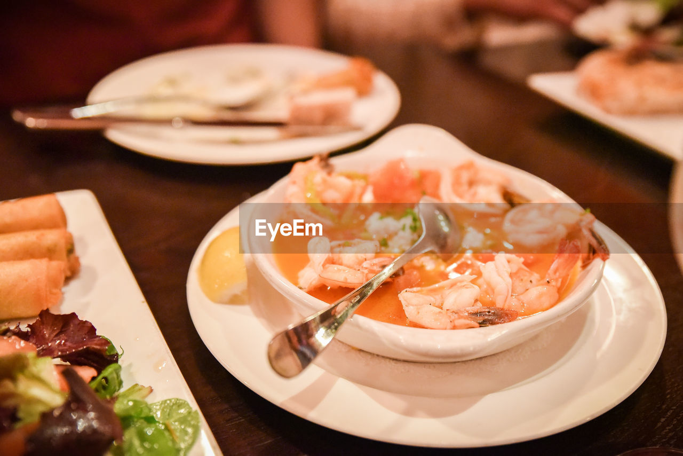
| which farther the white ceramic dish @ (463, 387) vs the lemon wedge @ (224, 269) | lemon wedge |
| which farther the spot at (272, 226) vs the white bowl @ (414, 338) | spot at (272, 226) |
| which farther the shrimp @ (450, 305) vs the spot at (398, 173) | spot at (398, 173) |
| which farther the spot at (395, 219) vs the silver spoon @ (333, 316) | spot at (395, 219) |
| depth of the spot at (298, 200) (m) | 0.352 |
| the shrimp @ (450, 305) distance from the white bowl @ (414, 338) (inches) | 1.4 |
